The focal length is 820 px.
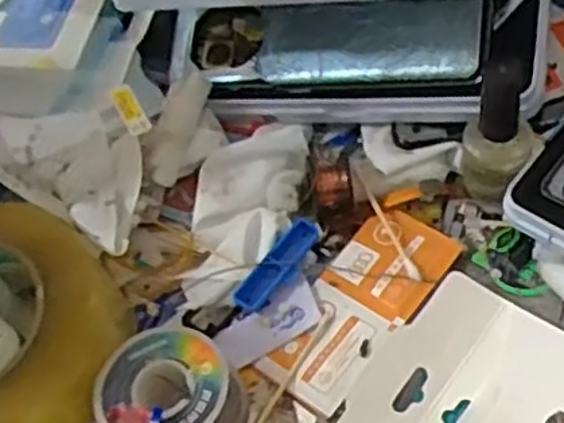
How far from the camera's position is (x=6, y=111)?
0.433m

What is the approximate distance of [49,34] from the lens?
1.514 feet

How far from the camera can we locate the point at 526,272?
36.4 cm

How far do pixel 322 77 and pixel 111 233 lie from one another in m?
0.122

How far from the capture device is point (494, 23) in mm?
388

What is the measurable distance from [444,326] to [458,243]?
0.050m

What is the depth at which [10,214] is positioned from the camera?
40.4 centimetres

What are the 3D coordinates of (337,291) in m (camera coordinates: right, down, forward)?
(0.027, 0.037, 0.387)

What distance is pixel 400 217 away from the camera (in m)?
0.396

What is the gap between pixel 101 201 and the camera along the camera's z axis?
0.415m

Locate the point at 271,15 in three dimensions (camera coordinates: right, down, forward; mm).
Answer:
(-2, -97, 433)

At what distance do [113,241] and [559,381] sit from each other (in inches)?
8.24

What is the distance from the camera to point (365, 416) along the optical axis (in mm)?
332

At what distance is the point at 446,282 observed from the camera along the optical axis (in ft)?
1.181

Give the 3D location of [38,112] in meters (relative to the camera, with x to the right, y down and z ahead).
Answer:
(-0.113, -0.046, 0.444)

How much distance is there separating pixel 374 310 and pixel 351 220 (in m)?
0.053
